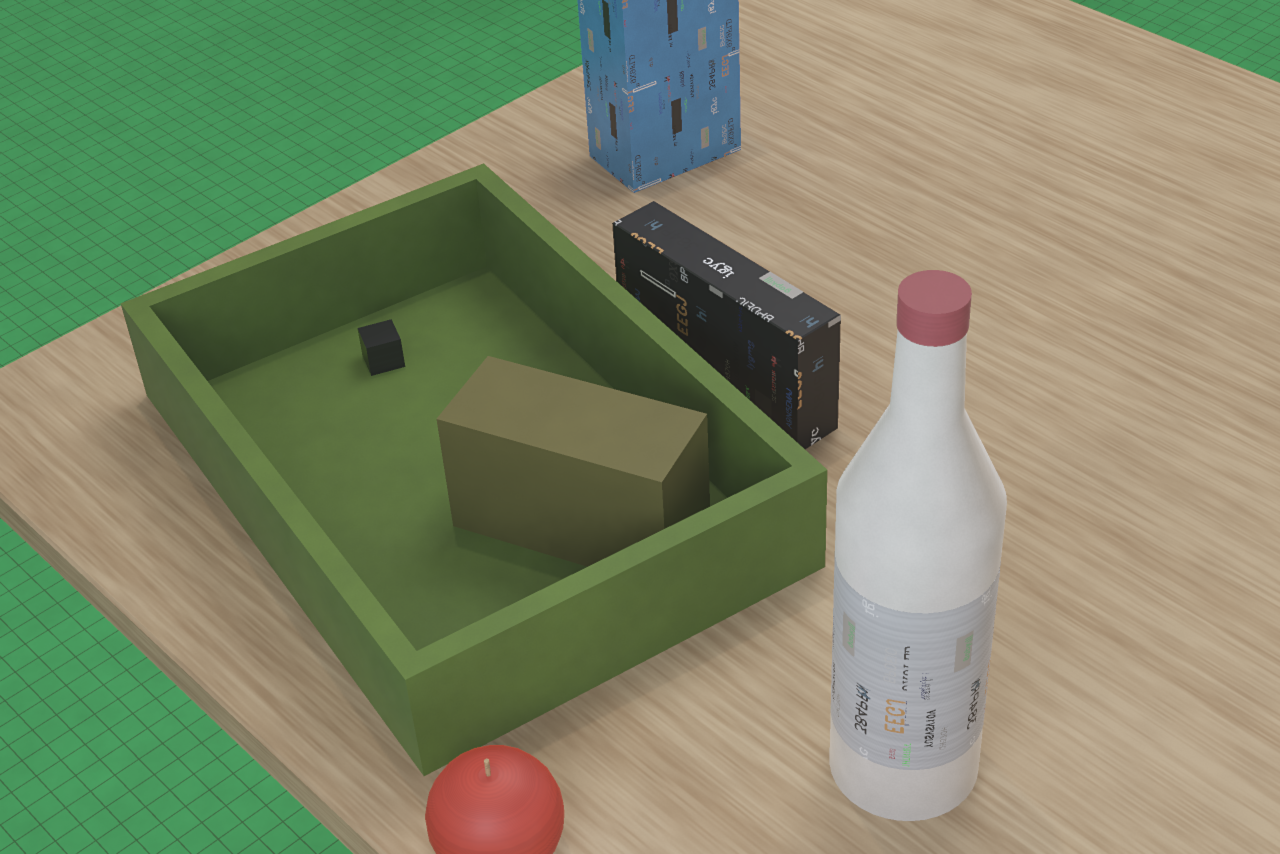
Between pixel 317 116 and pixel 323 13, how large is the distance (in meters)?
0.35

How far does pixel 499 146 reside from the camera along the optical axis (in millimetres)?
1437

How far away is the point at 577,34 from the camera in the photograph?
3276 millimetres

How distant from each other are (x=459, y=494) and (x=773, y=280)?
0.748 ft

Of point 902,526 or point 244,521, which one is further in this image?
point 244,521

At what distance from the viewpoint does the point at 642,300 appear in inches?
47.78

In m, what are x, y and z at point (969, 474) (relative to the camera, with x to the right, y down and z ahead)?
(0.142, 0.021, 0.822)

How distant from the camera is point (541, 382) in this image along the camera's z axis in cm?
108.7

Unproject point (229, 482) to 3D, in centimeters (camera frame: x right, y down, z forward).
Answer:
(-24.0, 3.2, 111.4)

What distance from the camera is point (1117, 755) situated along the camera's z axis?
974 millimetres

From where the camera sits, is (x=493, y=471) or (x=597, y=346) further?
(x=597, y=346)

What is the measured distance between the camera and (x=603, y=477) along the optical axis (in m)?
1.04

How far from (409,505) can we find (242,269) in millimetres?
197

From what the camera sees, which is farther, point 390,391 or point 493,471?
point 390,391

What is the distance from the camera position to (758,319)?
3.679 feet

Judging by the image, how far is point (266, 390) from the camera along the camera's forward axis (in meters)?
1.23

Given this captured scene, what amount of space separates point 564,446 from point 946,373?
306 millimetres

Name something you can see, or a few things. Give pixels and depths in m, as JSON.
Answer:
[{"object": "bottle", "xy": [916, 575], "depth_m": 0.836}, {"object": "block", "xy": [569, 462], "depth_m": 1.041}]
